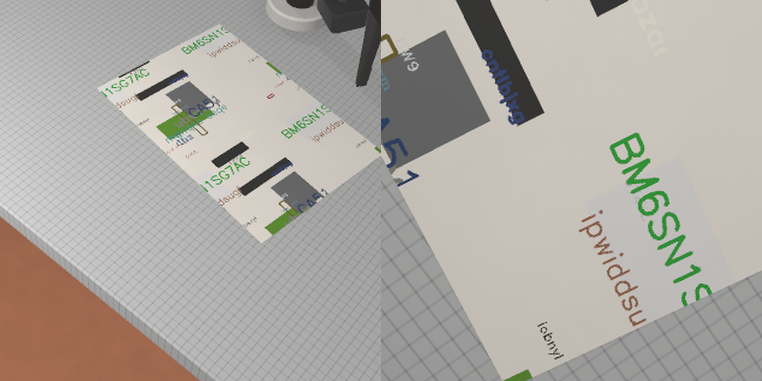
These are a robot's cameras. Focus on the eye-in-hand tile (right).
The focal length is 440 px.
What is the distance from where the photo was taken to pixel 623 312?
189 millimetres

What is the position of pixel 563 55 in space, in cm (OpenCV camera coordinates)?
(-0.3, -5.4, 18.8)

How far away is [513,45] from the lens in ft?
0.618

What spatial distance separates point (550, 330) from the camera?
0.622 feet

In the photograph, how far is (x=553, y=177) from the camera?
0.189 m

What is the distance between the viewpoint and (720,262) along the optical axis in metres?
0.187

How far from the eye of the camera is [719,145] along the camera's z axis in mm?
187

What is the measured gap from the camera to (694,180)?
18.7 centimetres

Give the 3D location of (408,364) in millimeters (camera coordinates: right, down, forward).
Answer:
(-74, 79, 192)

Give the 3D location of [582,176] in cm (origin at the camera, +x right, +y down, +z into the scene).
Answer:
(0.5, -0.6, 18.8)

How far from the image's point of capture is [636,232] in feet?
0.617

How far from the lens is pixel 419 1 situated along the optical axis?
18.9 centimetres
